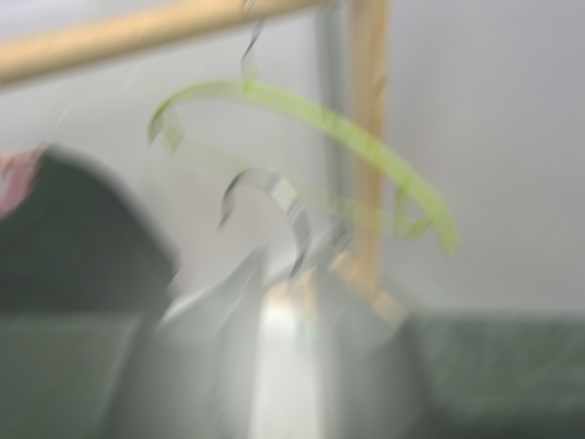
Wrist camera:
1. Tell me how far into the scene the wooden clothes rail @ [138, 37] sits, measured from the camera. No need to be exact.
269 millimeters
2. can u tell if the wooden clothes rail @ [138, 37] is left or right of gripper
left
